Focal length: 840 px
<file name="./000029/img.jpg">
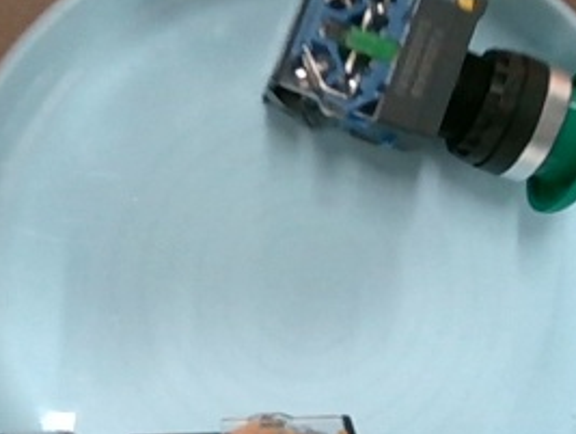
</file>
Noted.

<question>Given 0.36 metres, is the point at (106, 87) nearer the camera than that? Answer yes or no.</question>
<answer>yes</answer>
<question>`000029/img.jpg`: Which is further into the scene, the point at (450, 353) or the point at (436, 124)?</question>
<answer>point at (450, 353)</answer>
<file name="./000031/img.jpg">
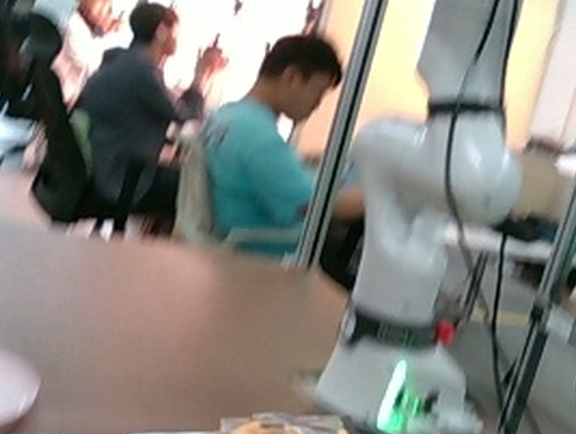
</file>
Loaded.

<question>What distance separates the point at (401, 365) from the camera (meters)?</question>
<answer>1.064</answer>
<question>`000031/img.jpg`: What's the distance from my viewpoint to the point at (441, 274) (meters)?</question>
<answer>1.091</answer>
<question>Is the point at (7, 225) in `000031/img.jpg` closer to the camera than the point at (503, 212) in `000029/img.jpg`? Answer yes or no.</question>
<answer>no</answer>
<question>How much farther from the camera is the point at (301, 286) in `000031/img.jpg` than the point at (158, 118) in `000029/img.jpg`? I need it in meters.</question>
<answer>1.444</answer>
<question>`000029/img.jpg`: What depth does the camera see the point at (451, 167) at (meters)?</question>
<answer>0.222</answer>
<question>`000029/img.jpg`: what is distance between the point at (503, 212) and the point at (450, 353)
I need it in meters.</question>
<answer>0.039</answer>
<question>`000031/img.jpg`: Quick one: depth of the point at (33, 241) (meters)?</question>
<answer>1.505</answer>
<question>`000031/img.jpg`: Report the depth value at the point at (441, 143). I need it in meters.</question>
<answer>1.000</answer>
